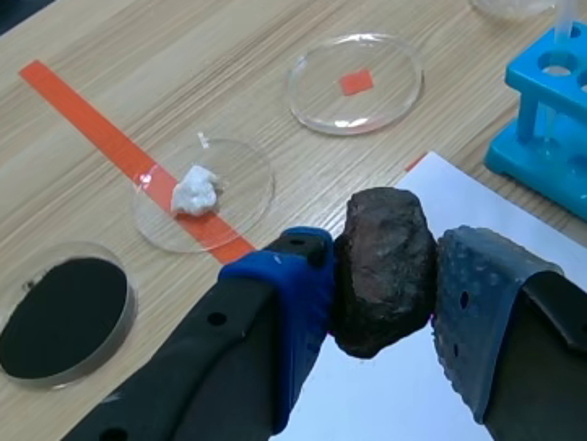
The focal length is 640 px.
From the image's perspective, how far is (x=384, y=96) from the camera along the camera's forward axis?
42.0 centimetres

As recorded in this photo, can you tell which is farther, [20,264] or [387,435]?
[20,264]

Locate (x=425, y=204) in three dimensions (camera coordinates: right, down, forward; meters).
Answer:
(0.074, -0.009, 0.359)

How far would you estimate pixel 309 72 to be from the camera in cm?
45.0

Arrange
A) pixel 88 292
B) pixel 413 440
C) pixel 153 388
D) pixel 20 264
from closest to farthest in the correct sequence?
1. pixel 153 388
2. pixel 413 440
3. pixel 88 292
4. pixel 20 264

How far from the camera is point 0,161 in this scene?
0.46 meters

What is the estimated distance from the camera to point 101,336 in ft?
1.13

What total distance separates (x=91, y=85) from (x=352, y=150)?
0.722 ft

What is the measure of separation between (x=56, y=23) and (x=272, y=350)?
522 millimetres

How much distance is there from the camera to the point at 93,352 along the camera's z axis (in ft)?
1.11

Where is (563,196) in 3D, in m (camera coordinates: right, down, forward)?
(0.141, -0.013, 0.331)

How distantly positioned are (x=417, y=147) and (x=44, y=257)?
238mm

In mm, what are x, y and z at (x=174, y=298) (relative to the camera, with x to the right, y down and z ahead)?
(-66, 44, 359)

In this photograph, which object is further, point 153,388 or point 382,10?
point 382,10

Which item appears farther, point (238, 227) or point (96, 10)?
point (96, 10)

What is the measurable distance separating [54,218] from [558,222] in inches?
12.05

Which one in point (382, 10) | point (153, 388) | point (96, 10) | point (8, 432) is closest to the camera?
point (153, 388)

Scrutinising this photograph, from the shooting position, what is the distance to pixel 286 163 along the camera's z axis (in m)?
0.40

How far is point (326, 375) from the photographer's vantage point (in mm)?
311

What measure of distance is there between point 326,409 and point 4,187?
0.28 m

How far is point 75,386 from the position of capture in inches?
13.30

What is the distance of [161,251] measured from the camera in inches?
15.00

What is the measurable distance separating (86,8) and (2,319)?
30.3 centimetres
